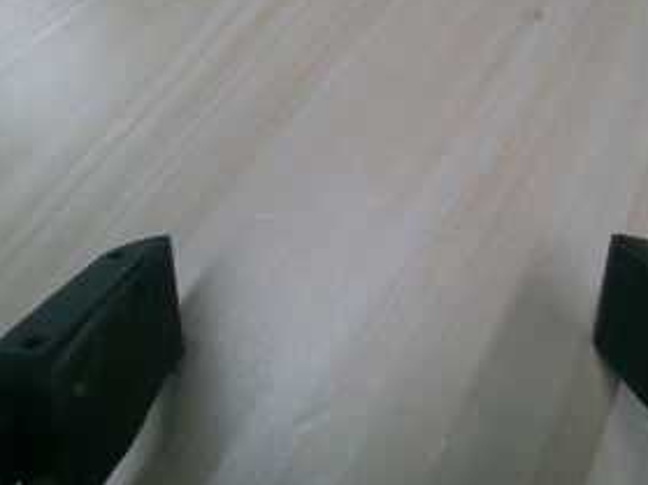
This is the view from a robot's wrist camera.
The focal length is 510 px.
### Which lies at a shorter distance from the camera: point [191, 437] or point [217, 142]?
Point [191, 437] is in front.

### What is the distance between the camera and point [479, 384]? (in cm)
9.9 centimeters.

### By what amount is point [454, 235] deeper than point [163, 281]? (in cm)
Depth difference is 3.0 centimeters.

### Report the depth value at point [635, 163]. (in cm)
12.2 centimeters from the camera.

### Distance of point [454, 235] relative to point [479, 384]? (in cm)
Looks like 3.3 centimeters.

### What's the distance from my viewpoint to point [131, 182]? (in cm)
That's 12.1 centimeters.

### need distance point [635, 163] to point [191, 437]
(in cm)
The distance is about 11.9 centimeters.

